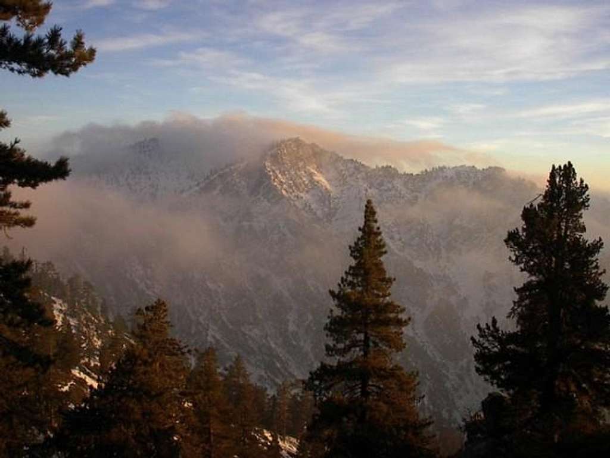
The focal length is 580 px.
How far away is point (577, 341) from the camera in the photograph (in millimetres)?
19453

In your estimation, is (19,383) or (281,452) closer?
(19,383)

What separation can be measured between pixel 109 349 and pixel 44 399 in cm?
2288

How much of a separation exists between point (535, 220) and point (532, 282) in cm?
222

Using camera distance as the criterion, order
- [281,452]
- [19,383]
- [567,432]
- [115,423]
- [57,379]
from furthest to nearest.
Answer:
[281,452] > [57,379] > [19,383] > [115,423] > [567,432]

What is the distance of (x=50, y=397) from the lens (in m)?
35.3

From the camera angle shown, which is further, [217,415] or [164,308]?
[217,415]

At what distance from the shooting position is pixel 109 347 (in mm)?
59656

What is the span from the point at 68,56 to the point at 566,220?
16555 mm

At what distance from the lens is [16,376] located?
27688 mm

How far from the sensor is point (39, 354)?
50.3 ft

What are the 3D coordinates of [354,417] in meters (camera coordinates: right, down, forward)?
(1.85, 7.01, 21.47)

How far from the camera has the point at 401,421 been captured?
2119cm

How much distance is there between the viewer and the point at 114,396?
23.3 metres

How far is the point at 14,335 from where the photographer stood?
28.8m

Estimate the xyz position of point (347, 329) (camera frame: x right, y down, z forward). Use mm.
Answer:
(1620, 3807, 22000)

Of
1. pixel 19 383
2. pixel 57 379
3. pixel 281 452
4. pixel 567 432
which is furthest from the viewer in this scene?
pixel 281 452

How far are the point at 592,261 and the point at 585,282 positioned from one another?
759mm

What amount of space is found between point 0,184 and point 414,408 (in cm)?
1620

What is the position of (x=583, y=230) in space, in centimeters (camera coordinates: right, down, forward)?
(960, 4, 1994)

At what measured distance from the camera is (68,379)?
128 feet

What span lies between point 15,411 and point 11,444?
3994 mm

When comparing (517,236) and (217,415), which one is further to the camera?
(217,415)
